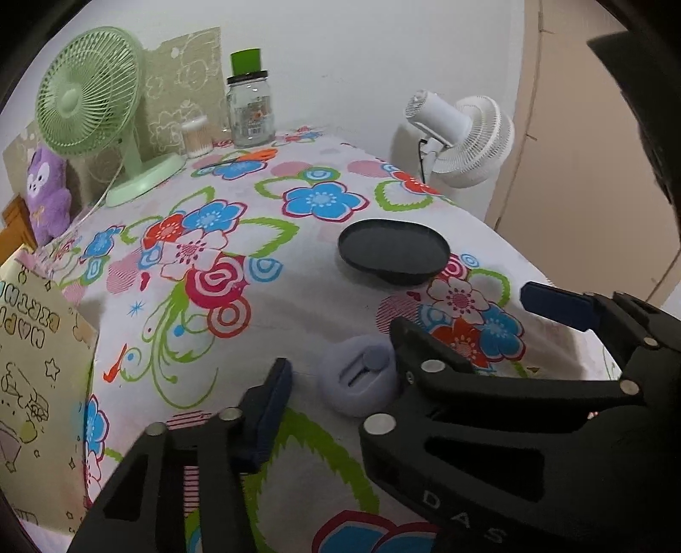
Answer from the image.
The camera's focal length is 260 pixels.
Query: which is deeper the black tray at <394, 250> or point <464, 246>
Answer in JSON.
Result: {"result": "point <464, 246>"}
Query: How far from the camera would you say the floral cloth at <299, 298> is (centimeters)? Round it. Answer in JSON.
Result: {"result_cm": 16}
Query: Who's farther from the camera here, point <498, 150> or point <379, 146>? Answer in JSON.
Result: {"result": "point <379, 146>"}
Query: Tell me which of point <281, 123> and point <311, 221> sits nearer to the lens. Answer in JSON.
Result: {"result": "point <311, 221>"}
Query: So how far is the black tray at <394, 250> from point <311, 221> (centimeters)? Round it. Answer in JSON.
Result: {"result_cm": 9}
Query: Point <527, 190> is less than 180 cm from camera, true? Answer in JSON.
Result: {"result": true}
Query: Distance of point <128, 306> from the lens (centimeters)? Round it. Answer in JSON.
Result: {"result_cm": 15}
